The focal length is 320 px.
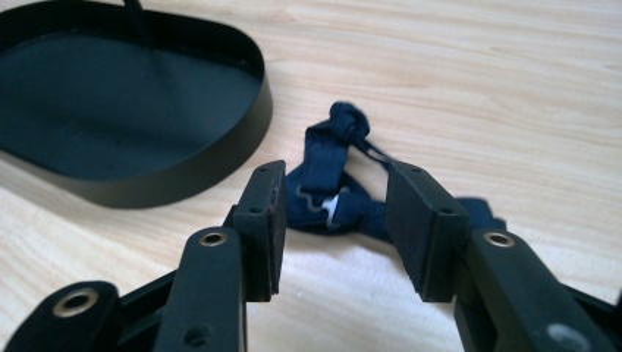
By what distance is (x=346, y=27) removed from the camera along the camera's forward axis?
284mm

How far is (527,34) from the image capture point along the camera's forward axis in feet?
0.842

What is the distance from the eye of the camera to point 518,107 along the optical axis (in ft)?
0.687

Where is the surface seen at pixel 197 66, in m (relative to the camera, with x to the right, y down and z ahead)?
(-0.092, -0.089, 0.259)

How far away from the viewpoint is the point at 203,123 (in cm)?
22.0

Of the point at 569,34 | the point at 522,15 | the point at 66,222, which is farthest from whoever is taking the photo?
the point at 522,15

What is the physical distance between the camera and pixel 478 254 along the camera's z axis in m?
0.066

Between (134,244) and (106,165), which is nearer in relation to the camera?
(134,244)

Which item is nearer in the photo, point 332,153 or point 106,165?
point 332,153

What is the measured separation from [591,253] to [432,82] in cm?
13.9

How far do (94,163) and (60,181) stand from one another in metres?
0.035

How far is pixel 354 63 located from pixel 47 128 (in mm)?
233

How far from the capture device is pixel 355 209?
0.151 m

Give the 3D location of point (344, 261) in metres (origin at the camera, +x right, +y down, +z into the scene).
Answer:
(0.016, 0.042, 0.156)

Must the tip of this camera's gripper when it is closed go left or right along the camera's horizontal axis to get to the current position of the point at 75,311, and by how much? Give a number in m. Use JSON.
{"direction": "left", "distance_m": 0.048}

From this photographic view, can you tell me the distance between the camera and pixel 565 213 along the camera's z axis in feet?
0.532

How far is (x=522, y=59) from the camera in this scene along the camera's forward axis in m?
0.239

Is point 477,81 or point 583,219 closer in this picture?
point 583,219

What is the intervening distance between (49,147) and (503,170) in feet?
0.962

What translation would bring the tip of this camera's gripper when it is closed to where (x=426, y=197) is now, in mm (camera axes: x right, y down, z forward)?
(20, -1, -33)

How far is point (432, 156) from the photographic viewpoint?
0.626ft

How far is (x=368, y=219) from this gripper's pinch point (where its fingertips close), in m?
0.044

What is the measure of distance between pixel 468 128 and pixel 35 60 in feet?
1.203

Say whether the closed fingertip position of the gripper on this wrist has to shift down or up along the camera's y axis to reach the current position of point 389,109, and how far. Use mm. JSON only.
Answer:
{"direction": "up", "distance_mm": 52}

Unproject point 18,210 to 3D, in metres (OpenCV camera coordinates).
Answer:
(-0.176, 0.021, 0.191)

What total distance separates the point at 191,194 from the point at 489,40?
0.255 meters

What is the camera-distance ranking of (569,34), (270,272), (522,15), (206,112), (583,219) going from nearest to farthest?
(270,272)
(583,219)
(206,112)
(569,34)
(522,15)
